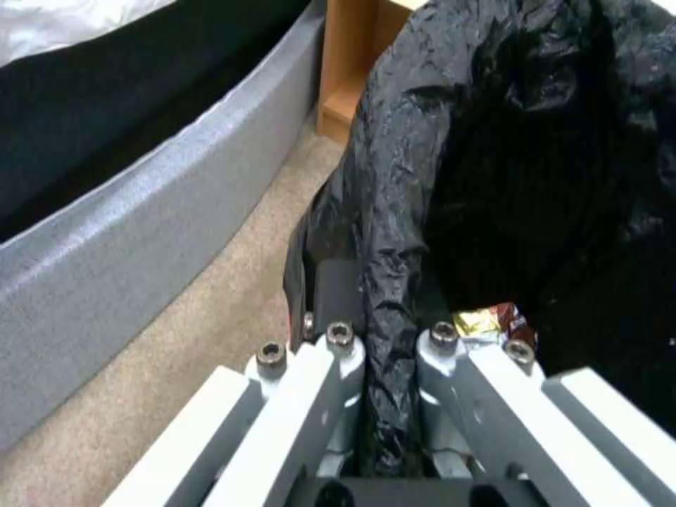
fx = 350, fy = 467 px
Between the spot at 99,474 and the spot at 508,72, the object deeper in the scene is the spot at 99,474.
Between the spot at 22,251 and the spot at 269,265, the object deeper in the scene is the spot at 269,265.
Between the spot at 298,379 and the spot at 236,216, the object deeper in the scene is the spot at 236,216.
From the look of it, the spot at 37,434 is 17.1 inches from the camera.
